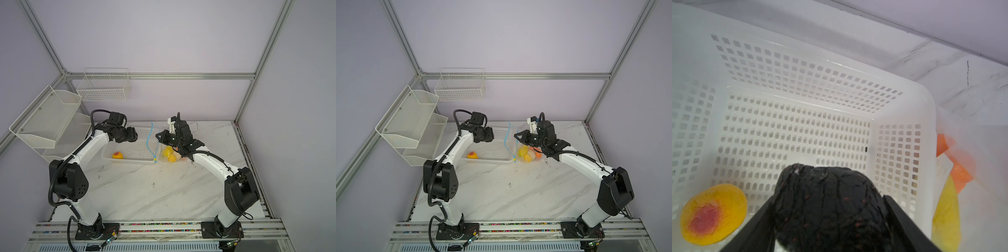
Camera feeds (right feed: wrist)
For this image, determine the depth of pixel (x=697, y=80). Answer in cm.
Somewhere near 17.9 centimetres.
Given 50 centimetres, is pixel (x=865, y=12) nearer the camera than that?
Yes
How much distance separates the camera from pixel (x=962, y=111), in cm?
Pixel (x=962, y=111) sits about 40.8 centimetres away.
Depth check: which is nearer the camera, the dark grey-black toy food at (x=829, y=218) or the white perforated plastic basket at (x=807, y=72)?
The dark grey-black toy food, it seems.
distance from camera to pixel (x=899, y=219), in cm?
Somewhere near 7.1 centimetres.
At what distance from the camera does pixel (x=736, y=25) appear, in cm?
About 14.2 centimetres.
